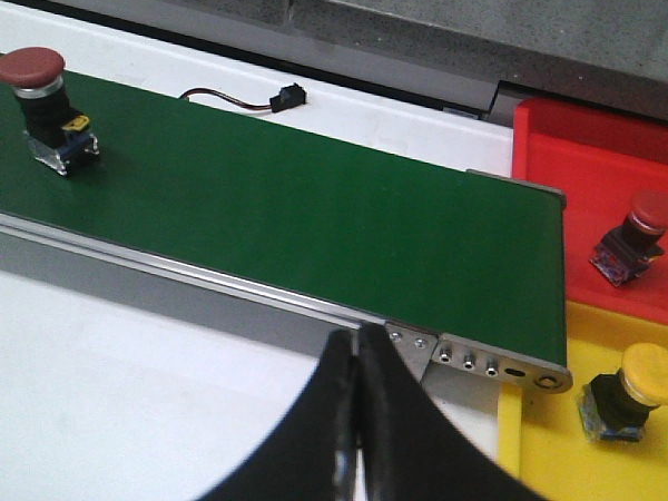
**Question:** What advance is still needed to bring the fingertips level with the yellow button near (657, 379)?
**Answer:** ~0.167 m

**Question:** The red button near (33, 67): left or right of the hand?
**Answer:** left

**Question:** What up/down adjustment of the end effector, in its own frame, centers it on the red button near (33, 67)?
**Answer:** up: 0.041 m

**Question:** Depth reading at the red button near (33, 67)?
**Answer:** ~0.324 m

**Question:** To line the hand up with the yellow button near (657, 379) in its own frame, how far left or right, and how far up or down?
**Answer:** right: 0.169 m; down: 0.124 m

